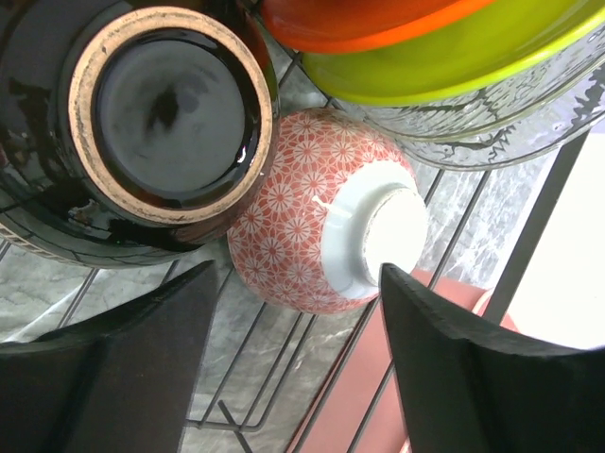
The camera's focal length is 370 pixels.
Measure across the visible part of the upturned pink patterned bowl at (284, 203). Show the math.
True size ~ 9.6 cm
Edges: (291, 308), (378, 132)
Size in pixels = sqrt((378 - 291)**2 + (308 - 132)**2) = 196 px
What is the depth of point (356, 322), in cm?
30.8
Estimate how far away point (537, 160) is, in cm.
47.8
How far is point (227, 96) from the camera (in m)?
0.101
